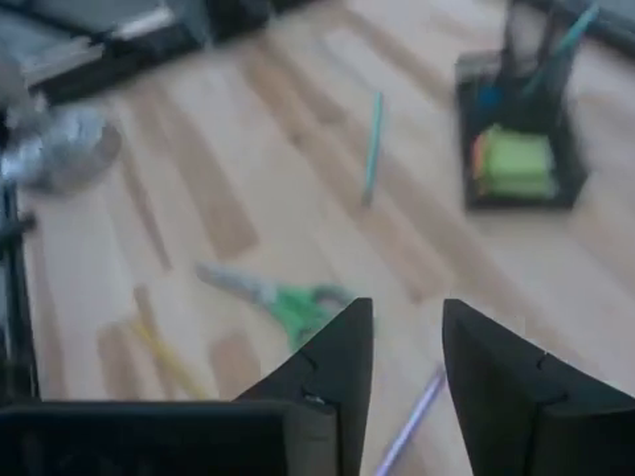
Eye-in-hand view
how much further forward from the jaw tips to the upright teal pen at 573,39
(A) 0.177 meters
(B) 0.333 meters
(B) 0.333 meters
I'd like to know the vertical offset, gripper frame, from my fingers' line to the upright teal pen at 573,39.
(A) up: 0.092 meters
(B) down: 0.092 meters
(A) up: 0.092 meters
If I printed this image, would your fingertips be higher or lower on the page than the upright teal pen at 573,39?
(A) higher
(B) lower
(B) lower
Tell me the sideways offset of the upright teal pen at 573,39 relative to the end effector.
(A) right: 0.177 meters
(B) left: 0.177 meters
(A) right: 0.177 meters
